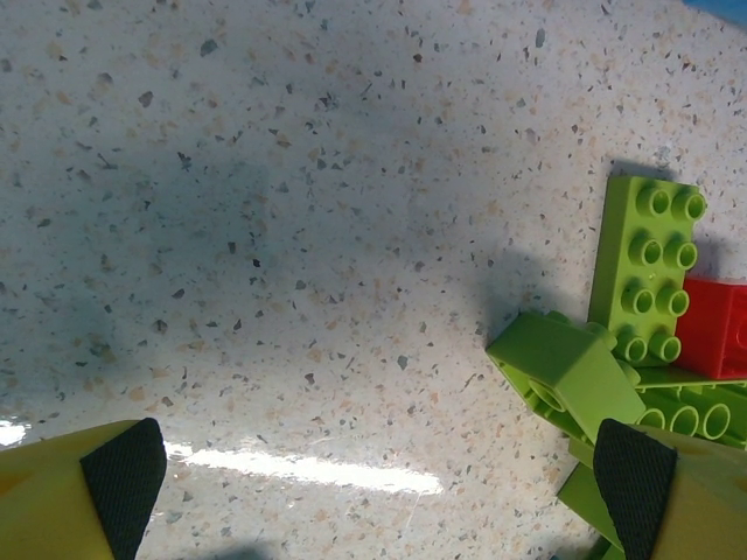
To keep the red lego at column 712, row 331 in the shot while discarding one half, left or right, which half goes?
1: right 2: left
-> 2
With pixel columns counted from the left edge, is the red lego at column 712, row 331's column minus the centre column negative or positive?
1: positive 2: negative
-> 1
